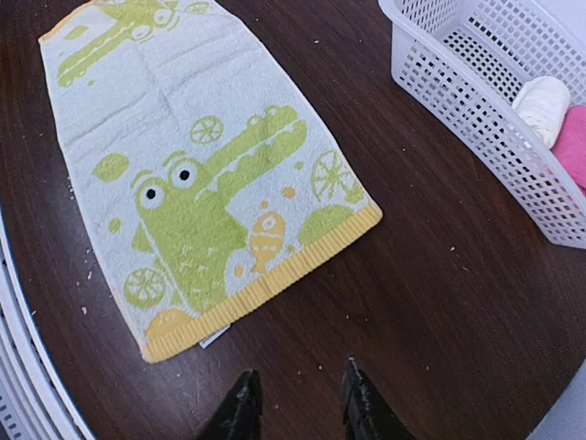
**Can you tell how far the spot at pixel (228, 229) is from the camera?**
Around 0.255 m.

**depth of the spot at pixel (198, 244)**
Roughly 0.250 m from the viewpoint.

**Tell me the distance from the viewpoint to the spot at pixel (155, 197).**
Roughly 0.257 m.

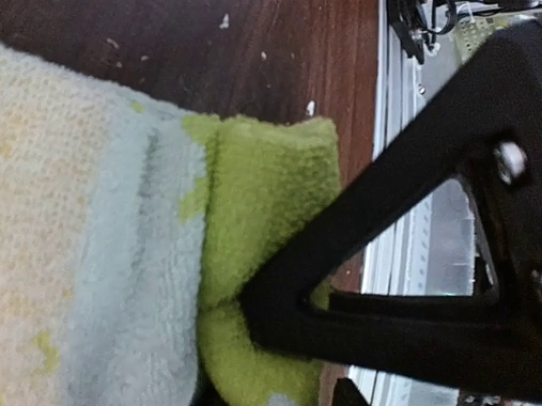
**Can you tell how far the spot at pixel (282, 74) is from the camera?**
Around 0.127 m.

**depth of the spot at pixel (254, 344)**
Roughly 0.077 m from the viewpoint.

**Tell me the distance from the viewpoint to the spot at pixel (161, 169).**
Roughly 0.068 m.

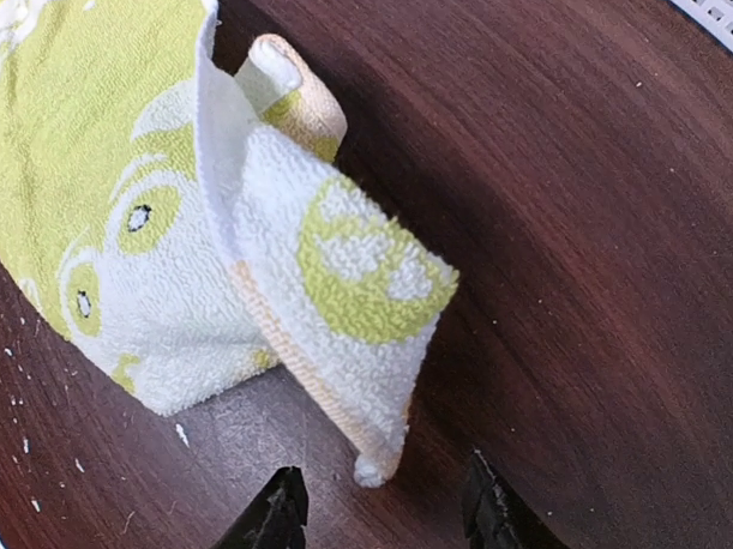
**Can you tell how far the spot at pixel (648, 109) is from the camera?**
Around 0.124 m.

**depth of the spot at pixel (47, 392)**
Roughly 0.140 m from the viewpoint.

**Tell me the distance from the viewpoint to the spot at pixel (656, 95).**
Roughly 0.124 m.

